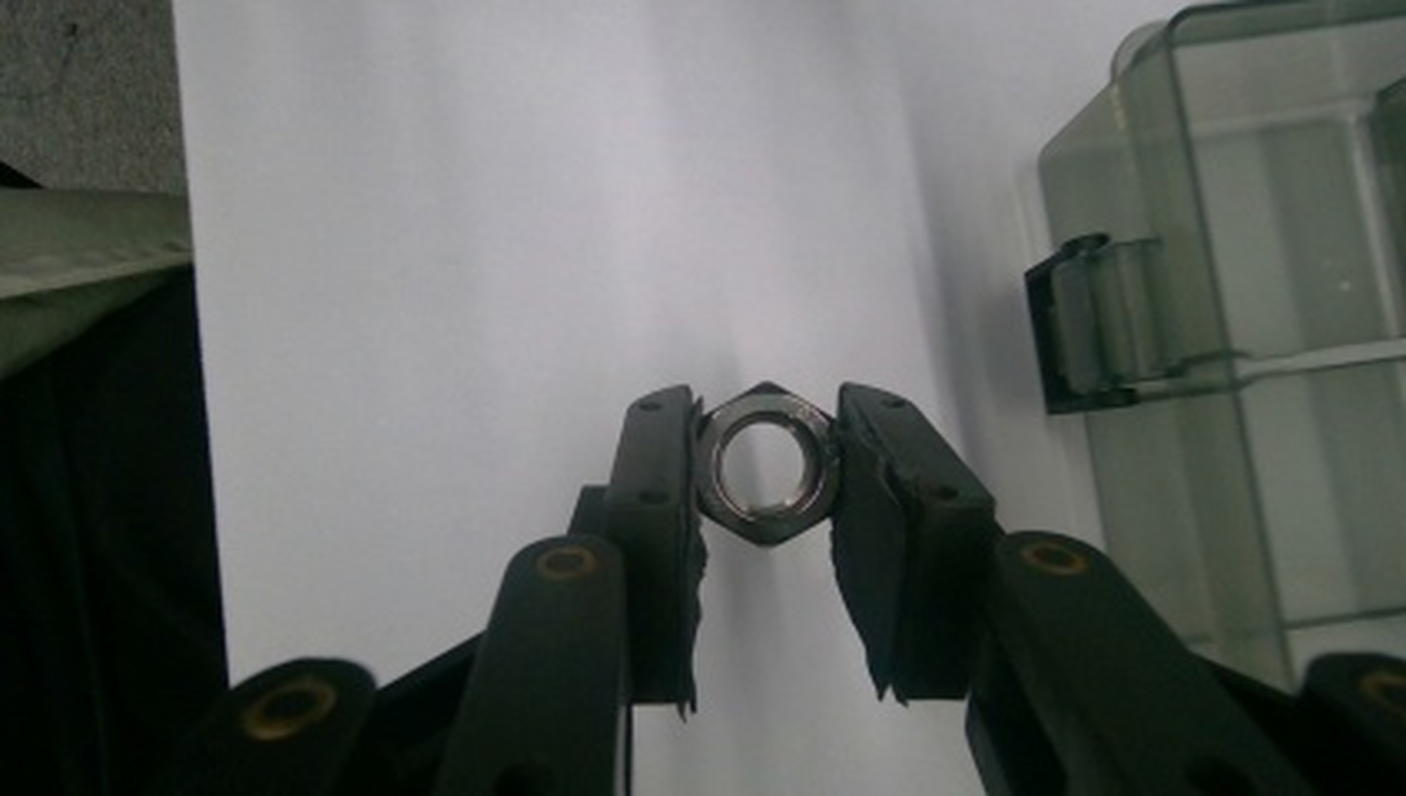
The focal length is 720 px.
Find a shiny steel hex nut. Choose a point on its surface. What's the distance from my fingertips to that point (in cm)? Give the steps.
Where the fingertips would meet: at (758, 440), depth ≈ 11.2 cm
Shiny steel hex nut: at (764, 522), depth ≈ 9.4 cm
Ahead = object depth − fingertip depth = 9.4 − 11.2 = -1.8 cm
Right of the fingertips ≈ -0.1 cm
Down from the fingertips ≈ 1.0 cm
Distance = √(ahead² + right² + down²) = √((-1.8)² + (-0.1)² + 1.0²) = 2.1 cm
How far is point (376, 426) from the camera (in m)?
0.138
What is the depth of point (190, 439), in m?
0.244
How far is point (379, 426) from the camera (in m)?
0.138
